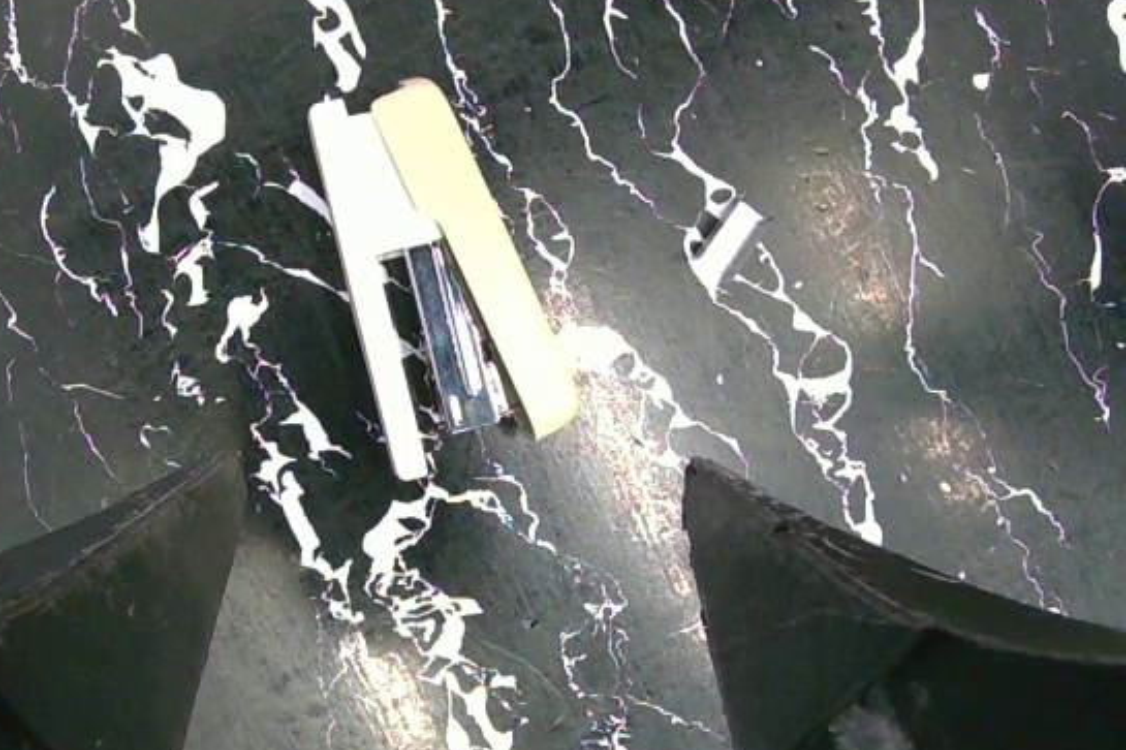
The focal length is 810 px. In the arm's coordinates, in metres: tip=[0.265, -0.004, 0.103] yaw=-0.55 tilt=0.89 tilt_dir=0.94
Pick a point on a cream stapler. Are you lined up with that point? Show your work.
Cream stapler: at (408, 191)
Where the gripper would land if lowered straight down: (428, 445)
Gap right in the picture ≈ -0.008 m
Gap up in the picture ≈ 0.069 m
Picture right, in the arm's axes = (cos(yaw), sin(yaw)) = (cos(-0.55), sin(-0.55)) = (0.853, -0.523)
Picture up, in the arm's axes = (-sin(yaw), cos(yaw)) = (0.523, 0.853)
Move = gap right × picture right + gap up × picture up = -0.008 × (0.853, -0.523) + 0.069 × (0.523, 0.853) = (0.029, 0.063) m
New position = tip + move = (0.265, -0.004) + (0.029, 0.063) = (0.294, 0.059) m
Length of the move = √(0.029² + 0.063²) = 0.069 m
Lined up (within 0.02 m)? 0.069 ≥ 0.02, so no
